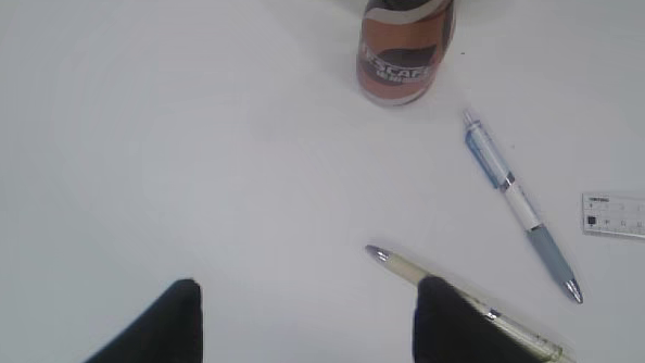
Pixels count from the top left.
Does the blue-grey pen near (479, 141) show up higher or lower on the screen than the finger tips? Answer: Higher
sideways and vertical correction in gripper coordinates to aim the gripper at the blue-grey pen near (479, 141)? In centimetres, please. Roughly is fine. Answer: 12 cm to the right; 4 cm down
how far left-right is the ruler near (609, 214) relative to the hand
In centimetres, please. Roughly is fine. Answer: 21 cm to the right
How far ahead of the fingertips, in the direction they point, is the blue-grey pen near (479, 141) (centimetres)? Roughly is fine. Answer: About 26 cm
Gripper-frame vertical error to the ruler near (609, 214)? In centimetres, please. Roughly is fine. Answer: 8 cm down
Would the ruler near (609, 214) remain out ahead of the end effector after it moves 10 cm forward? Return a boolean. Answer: True
